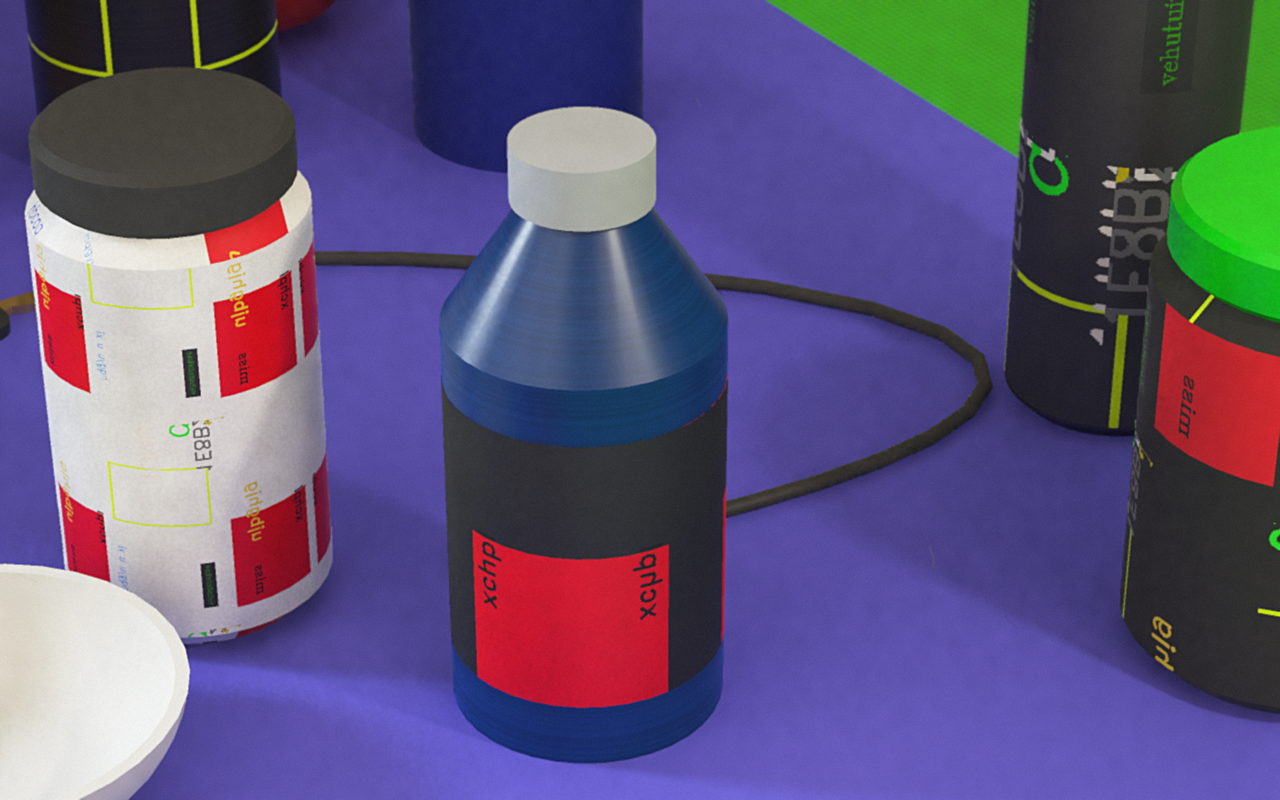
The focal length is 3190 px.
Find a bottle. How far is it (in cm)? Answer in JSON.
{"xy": [585, 456], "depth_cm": 64.6}
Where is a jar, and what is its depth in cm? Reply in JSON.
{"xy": [182, 345], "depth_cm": 67.7}
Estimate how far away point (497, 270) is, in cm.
64.7
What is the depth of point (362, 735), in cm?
69.4
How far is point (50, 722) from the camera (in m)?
0.69
